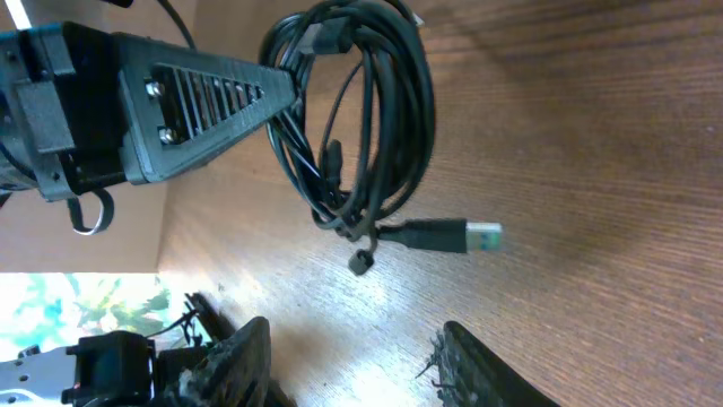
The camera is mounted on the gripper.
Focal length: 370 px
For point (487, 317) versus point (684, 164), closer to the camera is point (684, 164).
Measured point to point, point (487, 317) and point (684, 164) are 11.8 centimeters apart.
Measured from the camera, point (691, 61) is 15.1 centimeters away.
